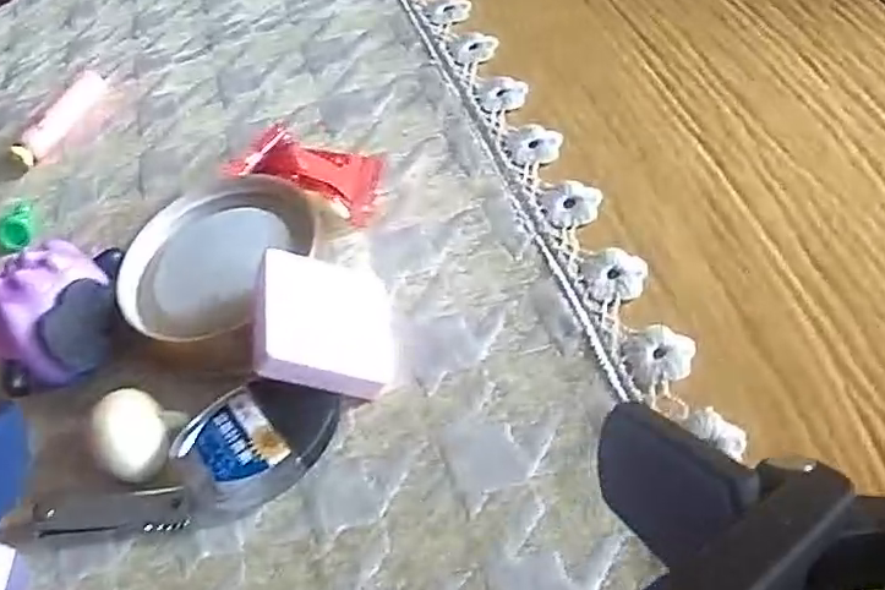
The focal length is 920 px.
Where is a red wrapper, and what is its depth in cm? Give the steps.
Location: (307, 170)
Opposite edges: (253, 144), (379, 196)
Apparent size = √((379 - 253)² + (196 - 144)²) = 136 px
Real size ≈ 5.3 cm
Depth = focal length · real size / apparent size = 920 · 5.3 / 136 = 35.9 cm
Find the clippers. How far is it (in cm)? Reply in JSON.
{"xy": [112, 515], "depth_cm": 27.3}
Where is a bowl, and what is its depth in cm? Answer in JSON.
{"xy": [216, 274], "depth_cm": 31.3}
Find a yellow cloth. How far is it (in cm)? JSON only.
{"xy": [766, 158], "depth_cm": 28.9}
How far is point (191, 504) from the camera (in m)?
0.27
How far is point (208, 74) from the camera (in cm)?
44.3
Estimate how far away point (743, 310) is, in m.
0.25
